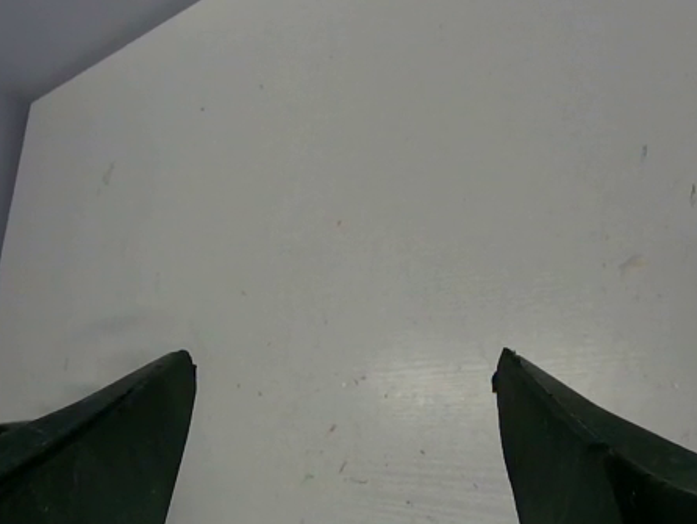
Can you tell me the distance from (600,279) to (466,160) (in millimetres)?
123

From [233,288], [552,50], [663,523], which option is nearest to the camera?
[663,523]

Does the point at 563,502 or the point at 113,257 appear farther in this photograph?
the point at 113,257

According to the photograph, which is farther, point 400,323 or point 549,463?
point 400,323

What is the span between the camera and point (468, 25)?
1.436ft

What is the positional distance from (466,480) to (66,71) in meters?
0.777

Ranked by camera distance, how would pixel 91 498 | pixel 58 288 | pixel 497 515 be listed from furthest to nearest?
pixel 58 288 > pixel 497 515 > pixel 91 498

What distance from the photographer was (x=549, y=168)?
369mm

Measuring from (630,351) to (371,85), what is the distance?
28.1cm

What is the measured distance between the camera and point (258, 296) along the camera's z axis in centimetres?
49.9

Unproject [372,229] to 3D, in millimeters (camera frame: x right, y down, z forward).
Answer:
(18, -23, 443)

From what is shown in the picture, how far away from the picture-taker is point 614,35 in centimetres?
36.6

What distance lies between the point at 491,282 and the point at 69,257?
21.10 inches

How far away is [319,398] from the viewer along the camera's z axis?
1.418 ft

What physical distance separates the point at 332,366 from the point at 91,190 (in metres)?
0.439

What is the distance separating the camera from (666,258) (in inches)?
12.37

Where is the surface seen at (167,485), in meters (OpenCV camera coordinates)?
(-0.039, 0.048, 0.131)

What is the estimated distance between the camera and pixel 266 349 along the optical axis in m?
0.478

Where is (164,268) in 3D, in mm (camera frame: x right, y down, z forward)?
(-175, 6, 591)

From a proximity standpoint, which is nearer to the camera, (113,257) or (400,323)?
(400,323)

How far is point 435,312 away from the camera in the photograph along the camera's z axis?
392mm

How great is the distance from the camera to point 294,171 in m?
0.511

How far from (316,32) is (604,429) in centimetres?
50.2
